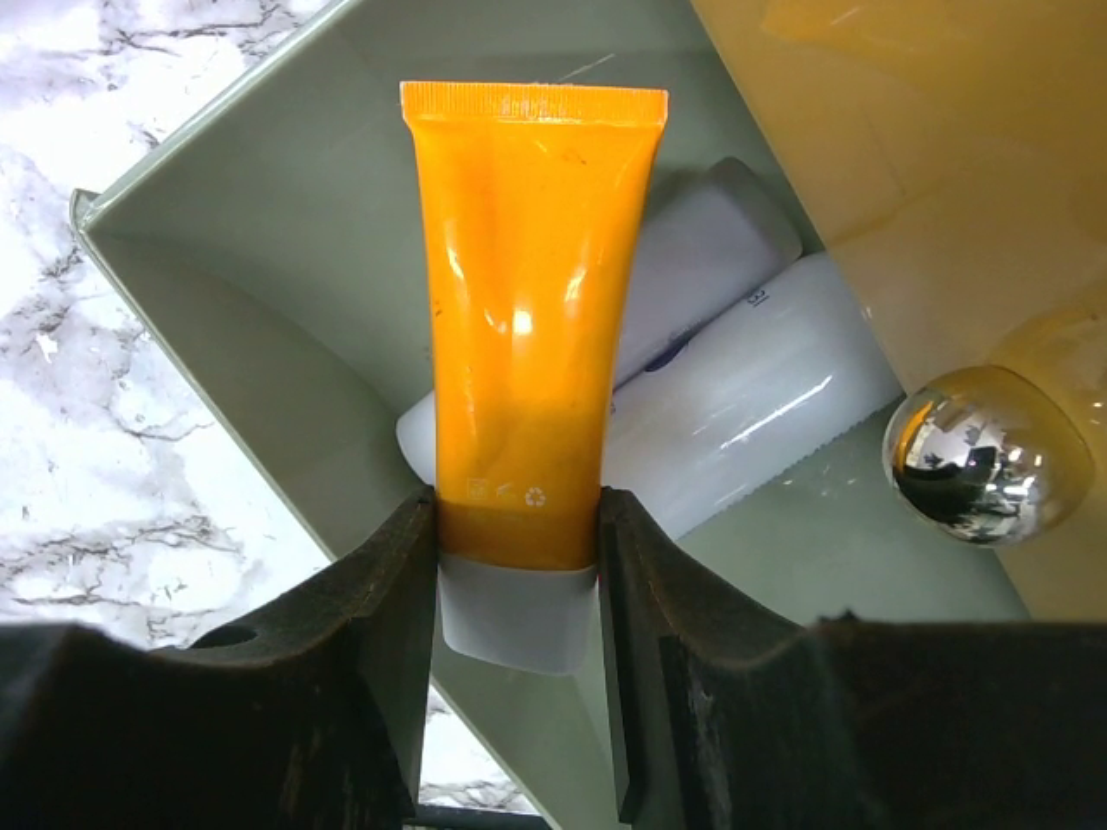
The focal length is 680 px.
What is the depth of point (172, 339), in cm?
13.8
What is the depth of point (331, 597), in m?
0.088
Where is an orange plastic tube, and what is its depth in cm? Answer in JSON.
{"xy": [531, 168], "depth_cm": 11.1}
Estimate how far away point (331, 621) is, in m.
0.080
